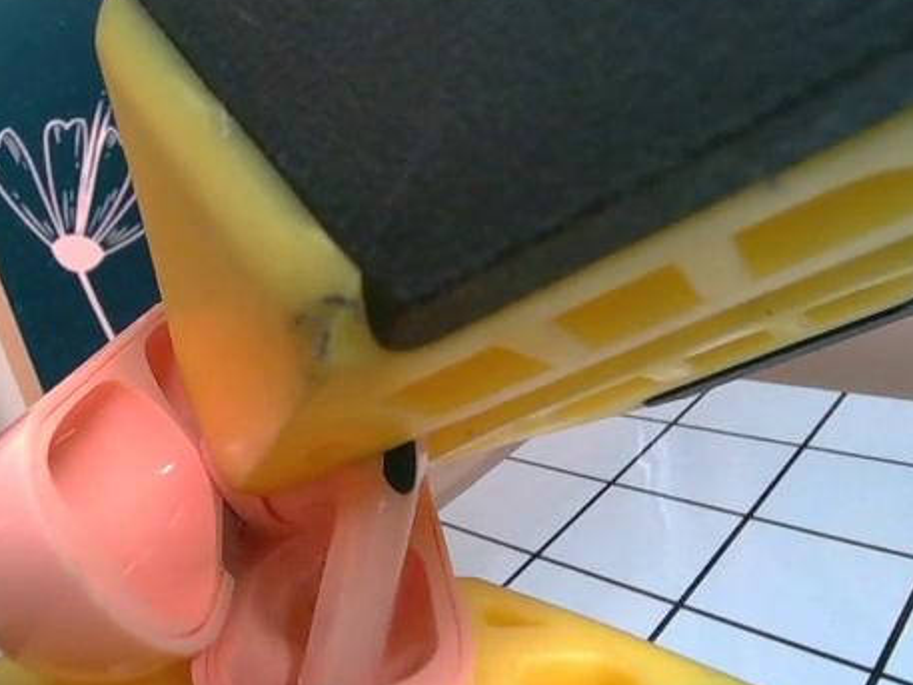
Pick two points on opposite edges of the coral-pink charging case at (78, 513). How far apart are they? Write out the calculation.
Real size ≈ 2.2 cm
Opposite edges: (43, 398), (128, 676)
Size in pixels = sqrt((128 - 43)^2 + (676 - 398)^2) = 291 px
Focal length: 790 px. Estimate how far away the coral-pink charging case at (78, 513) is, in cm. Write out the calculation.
Distance = focal length * real size / size in pixels = 790 * 2.2 / 291 = 6.0 cm
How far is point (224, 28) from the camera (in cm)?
4.5
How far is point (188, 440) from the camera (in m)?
0.074
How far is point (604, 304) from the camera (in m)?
0.043
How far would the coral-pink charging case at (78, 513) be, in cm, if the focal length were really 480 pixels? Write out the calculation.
Distance = focal length * real size / size in pixels = 480 * 2.2 / 291 = 3.6 cm
